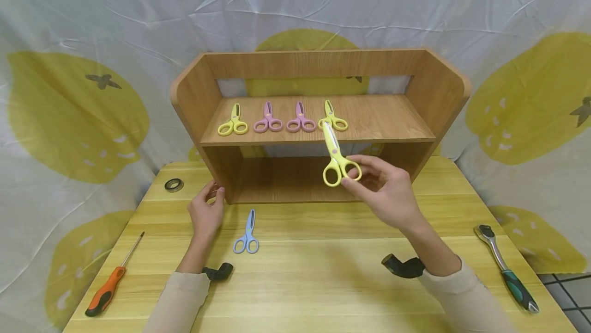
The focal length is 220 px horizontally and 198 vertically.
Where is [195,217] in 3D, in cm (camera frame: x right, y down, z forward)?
(-24.2, 12.8, 49.5)

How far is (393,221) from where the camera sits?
0.32m

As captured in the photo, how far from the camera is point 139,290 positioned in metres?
0.49

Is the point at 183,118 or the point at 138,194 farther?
the point at 138,194

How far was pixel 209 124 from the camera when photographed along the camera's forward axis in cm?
47.9

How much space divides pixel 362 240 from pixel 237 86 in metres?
0.55

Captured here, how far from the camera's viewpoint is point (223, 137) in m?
0.45

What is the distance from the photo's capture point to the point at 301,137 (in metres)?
0.45

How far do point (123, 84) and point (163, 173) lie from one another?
31.4 centimetres

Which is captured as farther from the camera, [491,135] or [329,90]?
[491,135]

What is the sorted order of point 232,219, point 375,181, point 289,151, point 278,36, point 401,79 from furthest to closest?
1. point 289,151
2. point 232,219
3. point 401,79
4. point 278,36
5. point 375,181

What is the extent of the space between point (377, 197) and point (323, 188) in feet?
1.13

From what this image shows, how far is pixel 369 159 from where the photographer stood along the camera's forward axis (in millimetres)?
347

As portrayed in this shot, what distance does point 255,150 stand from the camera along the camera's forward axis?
74.5cm

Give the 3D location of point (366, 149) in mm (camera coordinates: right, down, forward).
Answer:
(218, -63, 729)

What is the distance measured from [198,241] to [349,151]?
0.53 m

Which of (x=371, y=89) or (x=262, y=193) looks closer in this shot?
(x=371, y=89)

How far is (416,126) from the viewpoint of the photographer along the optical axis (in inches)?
18.33

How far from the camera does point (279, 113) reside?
506mm

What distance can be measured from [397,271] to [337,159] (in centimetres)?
22.7

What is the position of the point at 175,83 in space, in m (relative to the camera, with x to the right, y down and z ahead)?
(-0.215, -0.157, 0.370)

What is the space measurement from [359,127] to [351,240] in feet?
1.04

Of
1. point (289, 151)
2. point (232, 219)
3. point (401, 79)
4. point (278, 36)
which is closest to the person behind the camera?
point (278, 36)
